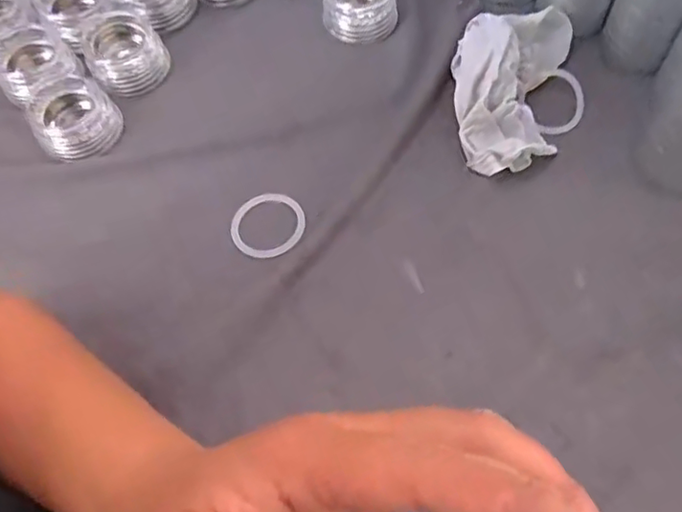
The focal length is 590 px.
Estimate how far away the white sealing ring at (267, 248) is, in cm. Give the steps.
Edge pixels: (229, 226), (306, 226)
Real size ≈ 5.8 cm
Size in the image = 306 − 229 = 77 px
Distance = focal length × real size ÷ size in the image = 590 × 5.8 ÷ 77 = 44.4 cm
